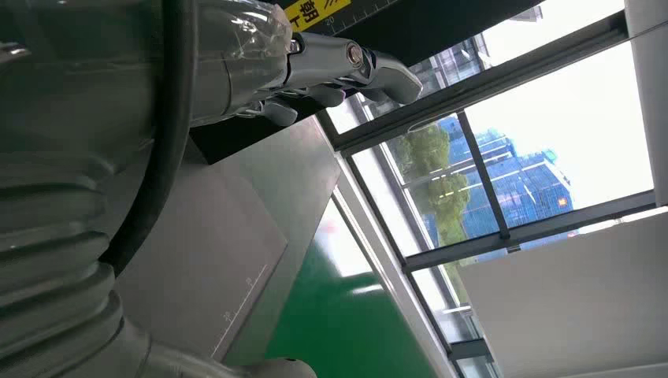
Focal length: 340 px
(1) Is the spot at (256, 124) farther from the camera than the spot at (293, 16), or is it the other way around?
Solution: My answer is the spot at (256, 124).
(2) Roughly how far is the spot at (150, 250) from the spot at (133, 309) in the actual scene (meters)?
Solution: Estimated: 0.047 m.
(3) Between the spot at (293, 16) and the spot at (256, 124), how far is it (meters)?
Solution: 0.105 m or so.
